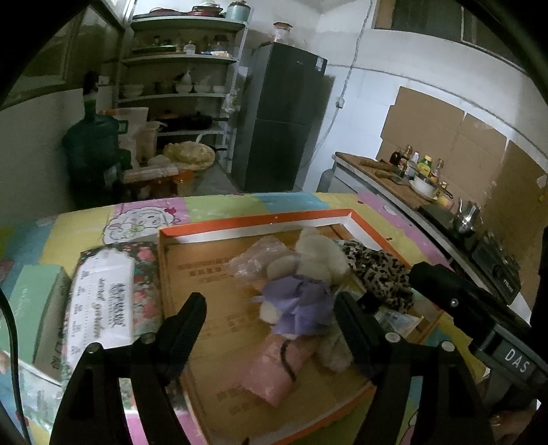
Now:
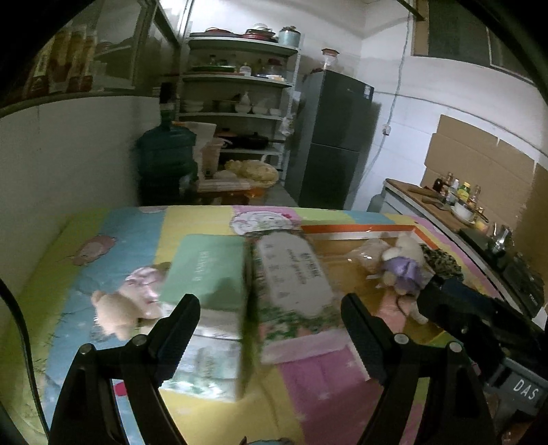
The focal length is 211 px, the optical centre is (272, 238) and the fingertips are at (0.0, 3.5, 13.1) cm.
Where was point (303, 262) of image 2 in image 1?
[108, 301]
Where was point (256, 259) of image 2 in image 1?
[70, 294]
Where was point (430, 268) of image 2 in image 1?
[359, 283]
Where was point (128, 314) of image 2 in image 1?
out of view
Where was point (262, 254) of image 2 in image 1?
[75, 288]
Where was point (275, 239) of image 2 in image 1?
[95, 262]
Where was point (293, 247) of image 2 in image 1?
[108, 276]
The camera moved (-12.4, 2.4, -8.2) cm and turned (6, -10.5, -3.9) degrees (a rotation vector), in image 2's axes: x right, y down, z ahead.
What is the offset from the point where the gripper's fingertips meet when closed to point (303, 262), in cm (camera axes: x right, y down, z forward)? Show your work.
Match in image 1: (108, 301)
Lens distortion: too large to triangulate
Estimated depth ≈ 20.3 cm
Right of the camera = (x − centre x) × depth ÷ focal length = (303 − 272) × 20.3 ÷ 211 = 3.0 cm
Down from the camera = (y − centre y) × depth ÷ focal length = (262 − 238) × 20.3 ÷ 211 = 2.3 cm
From the fingertips = (right, down, depth) − fingertips = (3.0, 2.3, 20.3) − (0.0, 3.5, 13.1) = (3.0, -1.2, 7.2) cm
Between the fingers? no
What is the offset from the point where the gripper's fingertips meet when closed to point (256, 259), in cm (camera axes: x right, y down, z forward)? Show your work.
Match in image 1: (70, 294)
Lens distortion: too large to triangulate
Estimated depth ≈ 20.6 cm
Right of the camera = (x − centre x) × depth ÷ focal length = (256 − 272) × 20.6 ÷ 211 = -1.6 cm
Down from the camera = (y − centre y) × depth ÷ focal length = (259 − 238) × 20.6 ÷ 211 = 2.1 cm
From the fingertips = (right, down, depth) − fingertips = (-1.6, 2.1, 20.6) − (0.0, 3.5, 13.1) = (-1.6, -1.4, 7.5) cm
Between the fingers? no
